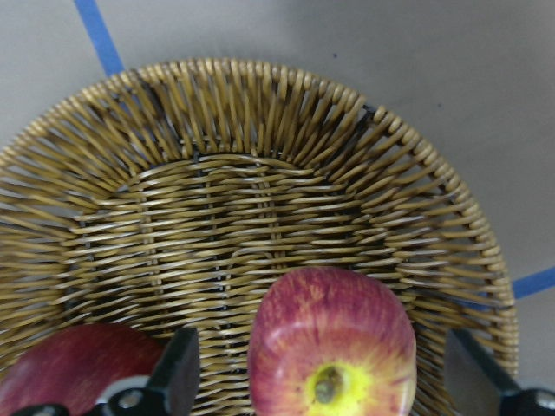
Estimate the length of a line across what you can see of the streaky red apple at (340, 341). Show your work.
Actual size ≈ 6.1 cm
Opposite edges: (250, 341), (415, 341)
Apparent size = 415 - 250 = 165 px
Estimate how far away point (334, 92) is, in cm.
15.0
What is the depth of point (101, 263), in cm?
19.8
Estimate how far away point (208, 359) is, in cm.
20.5
